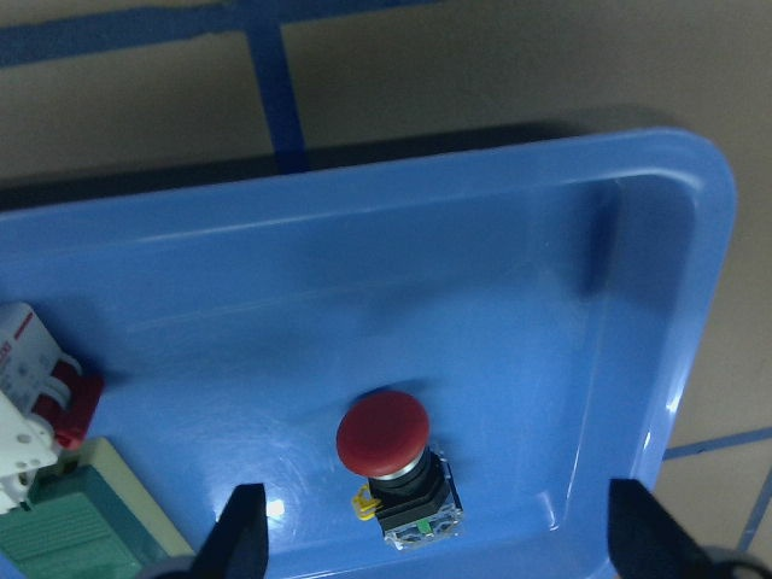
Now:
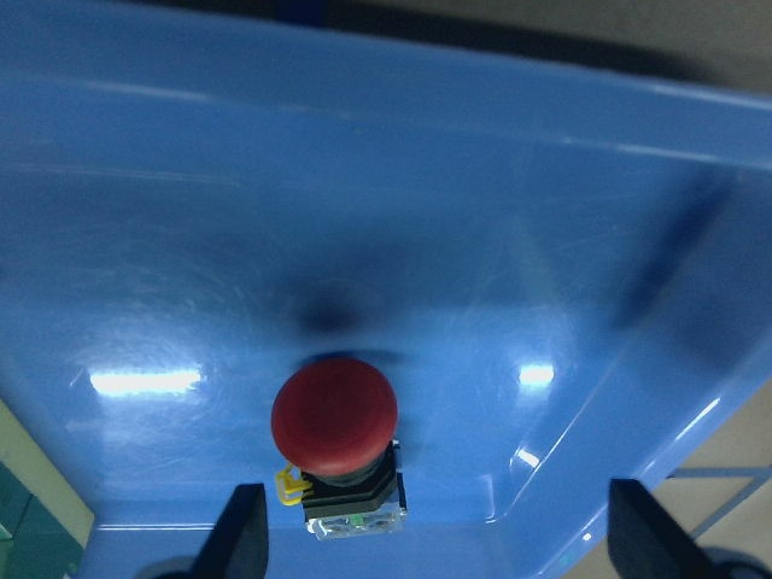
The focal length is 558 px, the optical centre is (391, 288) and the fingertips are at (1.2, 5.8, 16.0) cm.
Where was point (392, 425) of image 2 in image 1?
[426, 429]
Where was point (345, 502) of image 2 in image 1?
[408, 508]
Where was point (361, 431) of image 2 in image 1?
[402, 438]
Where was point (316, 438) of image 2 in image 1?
[369, 450]
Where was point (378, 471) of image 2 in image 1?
[428, 476]
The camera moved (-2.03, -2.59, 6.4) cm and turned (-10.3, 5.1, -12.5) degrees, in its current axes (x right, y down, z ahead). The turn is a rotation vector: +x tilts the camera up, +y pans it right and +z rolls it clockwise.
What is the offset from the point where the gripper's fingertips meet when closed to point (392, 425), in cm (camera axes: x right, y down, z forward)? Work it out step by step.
Same point in image 1: (426, 429)
Lens distortion: small
Corrected for the turn = (426, 429) rotated by (10.3, -5.1, 12.5) degrees = (357, 325)
Parallax in y = 325 - 425 = -100 px
Pixels from centre = 325 - 288 = 37 px
Depth = (focal length · move down - pixels from centre · move ahead) / parallax = (558 · (-2.59) - 37 · 6.4) / (-100) = (-1445.22 - 236.8) / (-100) = -1682.02 / (-100) = 16.8 cm
Right of the camera = (x - centre x) · depth / focal length = (392 - 391) · 16.8 / 558 = 0.0 cm
Down from the camera = (y - centre y) · depth / focal length = (425 - 288) · 16.8 / 558 = 4.1 cm
From the fingertips = (right, down, depth) - fingertips = (0.0, 4.1, 16.8) - (1.2, 5.8, 16.0) = (-1.2, -1.7, 0.8) cm
Between the fingers? maybe
